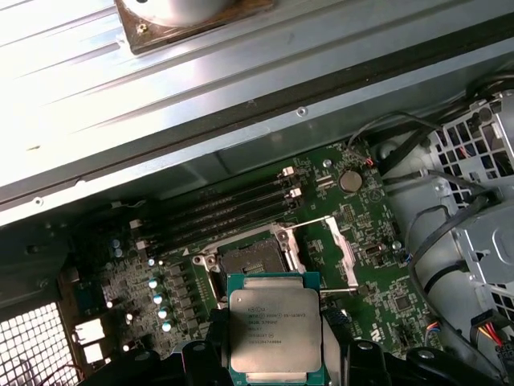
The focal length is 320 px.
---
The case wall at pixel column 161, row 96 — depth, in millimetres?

320

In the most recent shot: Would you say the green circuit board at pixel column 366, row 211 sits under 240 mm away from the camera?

nope

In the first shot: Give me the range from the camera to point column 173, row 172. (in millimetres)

219

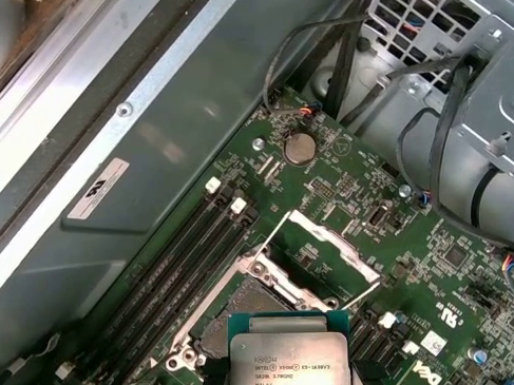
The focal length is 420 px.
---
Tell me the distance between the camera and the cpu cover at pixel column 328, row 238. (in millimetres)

270

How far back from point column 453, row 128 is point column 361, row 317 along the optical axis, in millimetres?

58

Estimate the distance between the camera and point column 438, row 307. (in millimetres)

262

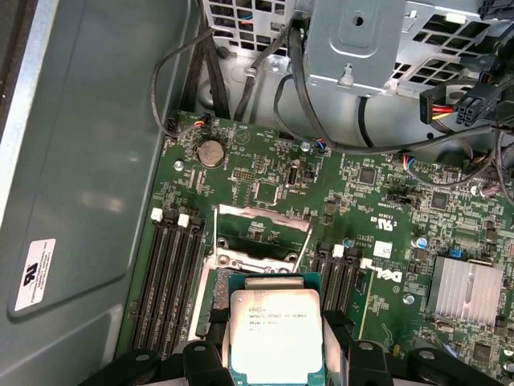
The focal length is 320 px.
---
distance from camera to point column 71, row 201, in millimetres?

155

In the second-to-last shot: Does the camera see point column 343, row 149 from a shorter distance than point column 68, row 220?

nope

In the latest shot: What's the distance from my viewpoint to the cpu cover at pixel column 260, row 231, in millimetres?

247

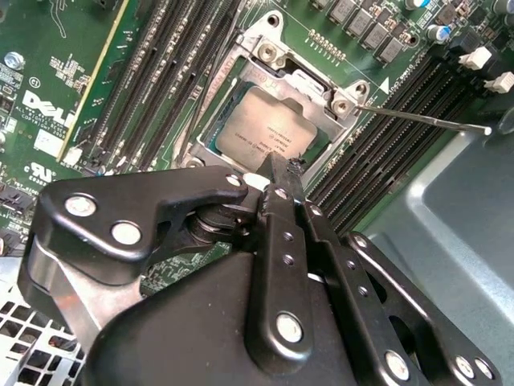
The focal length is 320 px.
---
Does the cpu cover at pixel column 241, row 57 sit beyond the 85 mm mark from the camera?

yep

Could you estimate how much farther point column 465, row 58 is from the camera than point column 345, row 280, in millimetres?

62

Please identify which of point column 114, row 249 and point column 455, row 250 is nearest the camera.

point column 114, row 249

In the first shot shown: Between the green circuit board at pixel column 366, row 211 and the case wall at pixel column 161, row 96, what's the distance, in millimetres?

231

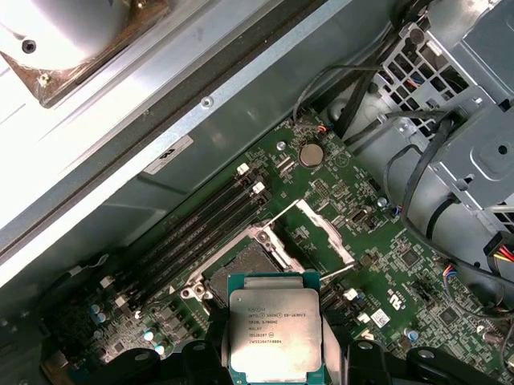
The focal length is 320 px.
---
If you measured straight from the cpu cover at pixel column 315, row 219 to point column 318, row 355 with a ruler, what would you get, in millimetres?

147

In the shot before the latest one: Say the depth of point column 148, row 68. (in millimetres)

152

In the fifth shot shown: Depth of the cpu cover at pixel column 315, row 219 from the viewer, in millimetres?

277

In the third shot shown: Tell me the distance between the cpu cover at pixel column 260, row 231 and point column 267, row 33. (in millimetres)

148

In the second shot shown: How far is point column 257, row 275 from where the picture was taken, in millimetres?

265

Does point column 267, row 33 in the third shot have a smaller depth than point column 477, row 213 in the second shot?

yep

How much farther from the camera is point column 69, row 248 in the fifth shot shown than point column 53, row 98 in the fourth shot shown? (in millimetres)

36

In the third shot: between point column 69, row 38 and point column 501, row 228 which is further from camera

point column 501, row 228

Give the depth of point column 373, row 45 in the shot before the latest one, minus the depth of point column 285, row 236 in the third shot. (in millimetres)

-98

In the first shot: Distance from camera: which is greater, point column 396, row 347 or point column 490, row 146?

point column 396, row 347

